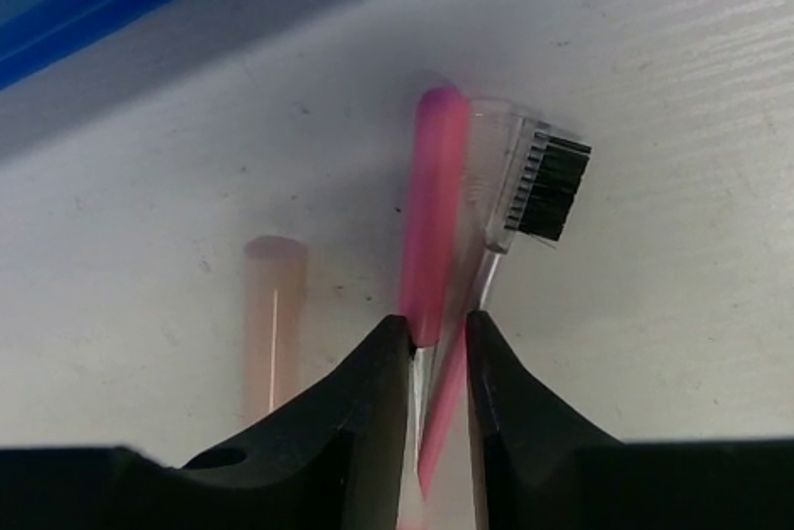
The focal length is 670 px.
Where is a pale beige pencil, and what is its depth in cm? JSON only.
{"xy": [272, 311], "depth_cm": 16.6}
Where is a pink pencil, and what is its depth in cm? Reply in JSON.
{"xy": [430, 192], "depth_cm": 14.2}
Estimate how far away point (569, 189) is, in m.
0.138
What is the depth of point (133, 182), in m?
0.158
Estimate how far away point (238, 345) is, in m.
0.172
